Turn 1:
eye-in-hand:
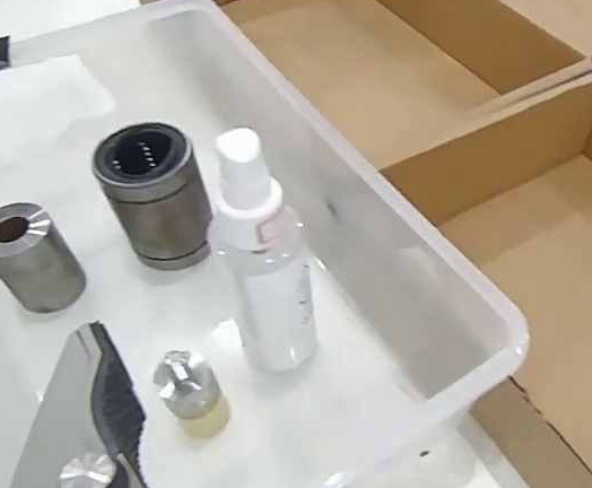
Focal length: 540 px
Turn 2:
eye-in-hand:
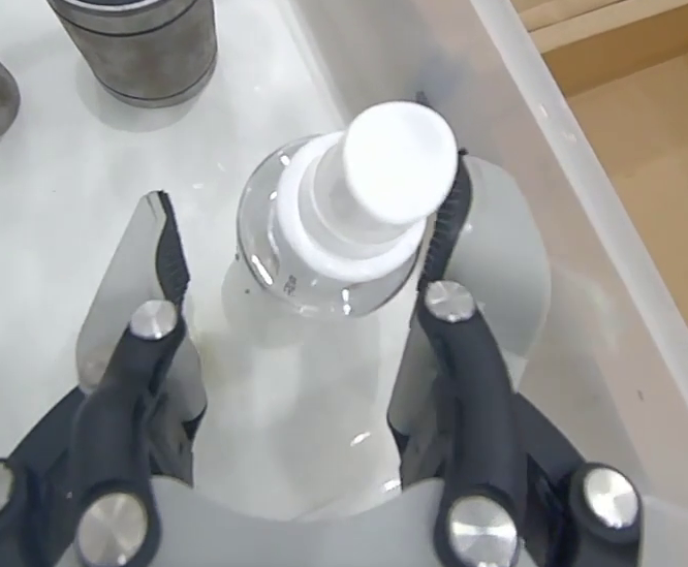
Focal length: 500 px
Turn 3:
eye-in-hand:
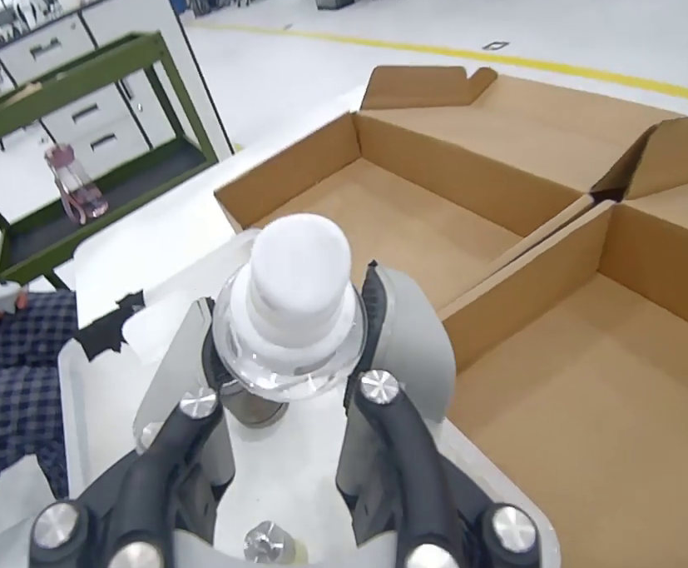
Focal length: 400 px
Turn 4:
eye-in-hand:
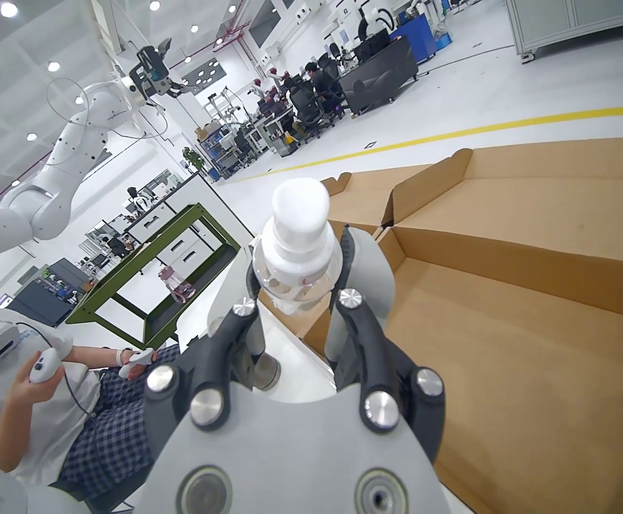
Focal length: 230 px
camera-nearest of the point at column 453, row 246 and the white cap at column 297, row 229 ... the white cap at column 297, row 229
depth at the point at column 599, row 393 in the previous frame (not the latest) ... 0.272 meters
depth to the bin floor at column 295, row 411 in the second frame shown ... 0.194 meters
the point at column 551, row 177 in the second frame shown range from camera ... 0.116 meters
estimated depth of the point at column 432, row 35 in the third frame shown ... 2.783 meters
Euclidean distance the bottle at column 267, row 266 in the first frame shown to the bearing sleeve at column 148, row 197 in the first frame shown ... 0.104 meters
